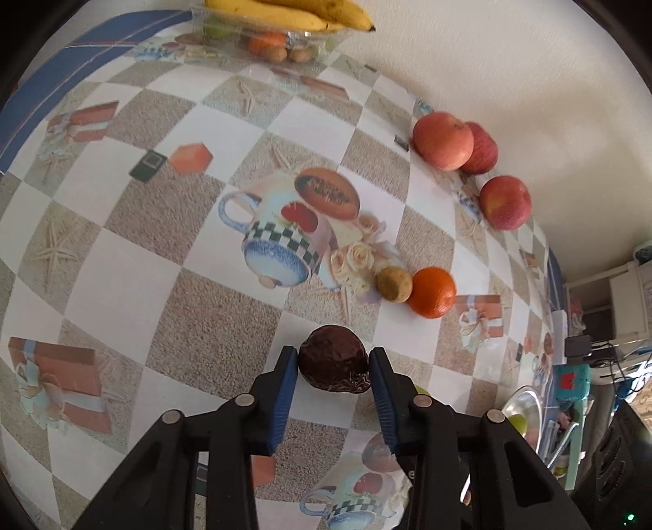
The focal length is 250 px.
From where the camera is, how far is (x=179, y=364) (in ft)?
0.369

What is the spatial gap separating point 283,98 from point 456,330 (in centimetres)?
26.2

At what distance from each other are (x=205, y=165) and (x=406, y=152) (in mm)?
195

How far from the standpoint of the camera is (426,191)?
0.221 metres

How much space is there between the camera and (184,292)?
122 mm

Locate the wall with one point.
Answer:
(550, 102)

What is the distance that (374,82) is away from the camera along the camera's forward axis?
0.832ft

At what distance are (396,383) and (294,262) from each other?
0.096 meters

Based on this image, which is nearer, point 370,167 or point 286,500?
point 286,500

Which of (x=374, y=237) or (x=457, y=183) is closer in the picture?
(x=374, y=237)

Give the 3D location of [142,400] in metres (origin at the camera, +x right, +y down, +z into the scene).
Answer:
(-0.102, 0.061, 0.097)

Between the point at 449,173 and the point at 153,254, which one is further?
the point at 449,173

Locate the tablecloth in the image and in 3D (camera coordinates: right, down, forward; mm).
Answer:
(122, 212), at (-128, -46, 110)

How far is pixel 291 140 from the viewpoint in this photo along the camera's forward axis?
0.554ft

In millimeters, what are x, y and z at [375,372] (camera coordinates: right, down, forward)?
(20, 37, 105)

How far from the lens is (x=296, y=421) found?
13.3 centimetres

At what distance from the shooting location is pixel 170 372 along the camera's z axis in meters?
0.109

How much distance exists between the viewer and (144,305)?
0.110 meters

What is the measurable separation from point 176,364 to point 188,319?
0.086ft
